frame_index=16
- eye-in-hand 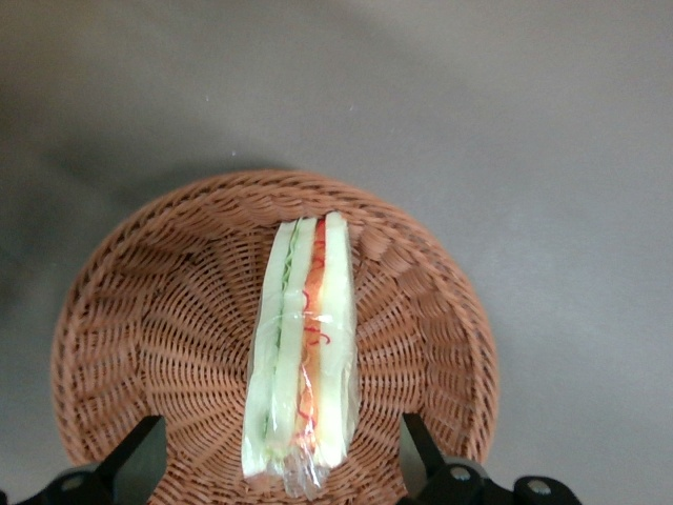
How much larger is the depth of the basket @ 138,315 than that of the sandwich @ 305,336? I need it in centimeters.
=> It's 8.4 centimetres deeper.
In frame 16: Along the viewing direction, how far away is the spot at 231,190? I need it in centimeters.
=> It's about 24.2 centimetres away.
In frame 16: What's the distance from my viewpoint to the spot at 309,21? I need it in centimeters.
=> 28.4 centimetres.
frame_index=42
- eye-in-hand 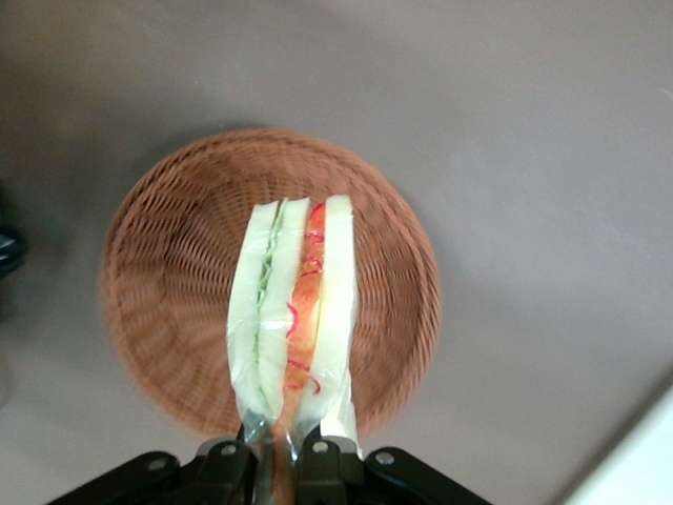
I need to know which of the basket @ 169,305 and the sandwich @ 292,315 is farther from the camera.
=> The basket lies farther out.
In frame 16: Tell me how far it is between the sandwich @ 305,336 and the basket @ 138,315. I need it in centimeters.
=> approx 15.4 centimetres
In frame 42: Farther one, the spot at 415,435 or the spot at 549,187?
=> The spot at 415,435 lies farther out.
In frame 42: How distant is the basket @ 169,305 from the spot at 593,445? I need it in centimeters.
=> Just about 45.4 centimetres.
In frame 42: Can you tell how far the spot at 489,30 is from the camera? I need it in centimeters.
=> Roughly 33.9 centimetres.
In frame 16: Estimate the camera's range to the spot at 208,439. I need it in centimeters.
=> About 31.1 centimetres from the camera.
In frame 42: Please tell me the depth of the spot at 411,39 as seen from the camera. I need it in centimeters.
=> Maybe 34.3 centimetres.
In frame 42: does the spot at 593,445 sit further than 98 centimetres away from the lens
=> No
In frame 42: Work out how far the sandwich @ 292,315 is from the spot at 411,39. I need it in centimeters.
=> My estimate is 29.9 centimetres.
